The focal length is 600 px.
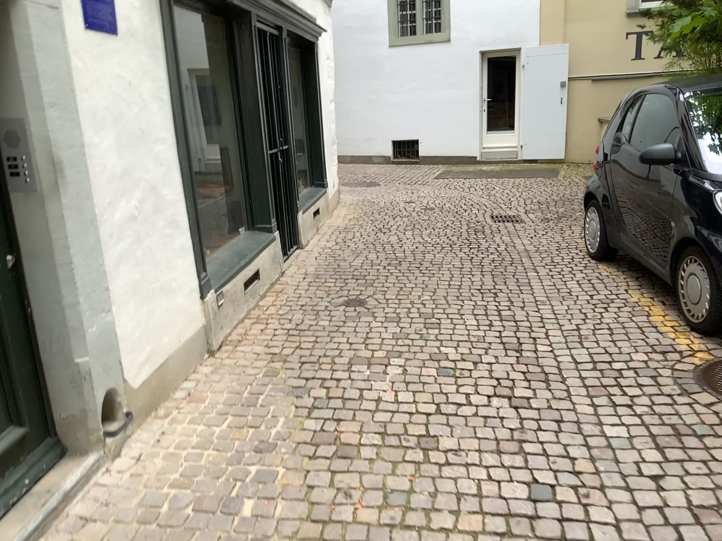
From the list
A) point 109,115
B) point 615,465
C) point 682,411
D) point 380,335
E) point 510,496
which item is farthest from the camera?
point 380,335

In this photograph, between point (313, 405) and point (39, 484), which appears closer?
point (39, 484)

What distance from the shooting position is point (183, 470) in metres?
2.57

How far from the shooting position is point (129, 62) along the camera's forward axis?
113 inches

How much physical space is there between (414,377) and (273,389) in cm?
79

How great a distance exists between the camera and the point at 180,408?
309 centimetres

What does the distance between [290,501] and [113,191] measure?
1556 millimetres

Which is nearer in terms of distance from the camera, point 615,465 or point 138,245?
point 615,465

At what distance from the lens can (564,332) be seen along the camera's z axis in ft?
12.9

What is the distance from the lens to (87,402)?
2516 millimetres

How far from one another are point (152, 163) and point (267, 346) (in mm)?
1392

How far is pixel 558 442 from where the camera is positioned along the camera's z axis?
2.68 meters

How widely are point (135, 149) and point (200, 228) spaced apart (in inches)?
36.3

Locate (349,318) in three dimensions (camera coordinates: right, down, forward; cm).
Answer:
(-4, 35, 435)

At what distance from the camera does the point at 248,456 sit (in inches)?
105

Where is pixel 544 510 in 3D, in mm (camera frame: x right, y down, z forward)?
(712, 900, 2252)

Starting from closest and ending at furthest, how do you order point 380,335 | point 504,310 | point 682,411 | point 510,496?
point 510,496, point 682,411, point 380,335, point 504,310

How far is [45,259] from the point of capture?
2324 mm

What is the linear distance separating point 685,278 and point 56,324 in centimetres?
362

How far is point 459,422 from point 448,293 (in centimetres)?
207

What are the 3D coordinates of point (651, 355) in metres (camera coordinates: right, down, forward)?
(1.74, 0.49, 3.51)

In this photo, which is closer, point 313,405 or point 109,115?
point 109,115

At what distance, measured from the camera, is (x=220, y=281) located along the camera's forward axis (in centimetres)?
402
